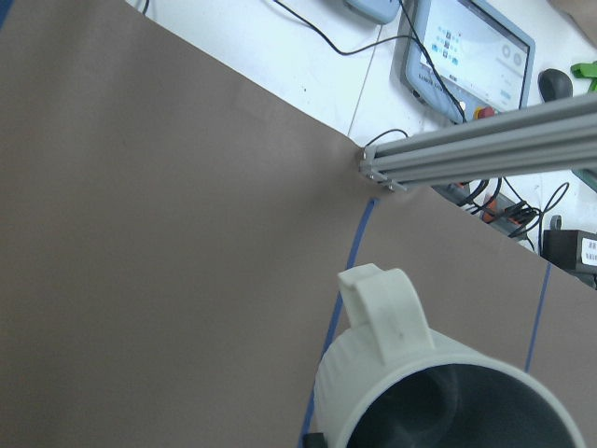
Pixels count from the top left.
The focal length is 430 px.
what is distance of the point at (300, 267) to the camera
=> 48.4 centimeters
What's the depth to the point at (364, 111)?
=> 66.2 centimeters
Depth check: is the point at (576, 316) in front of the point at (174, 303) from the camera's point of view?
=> no
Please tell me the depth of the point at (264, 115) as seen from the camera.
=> 46.1 centimeters
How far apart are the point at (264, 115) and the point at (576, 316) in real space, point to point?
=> 68.5 centimeters
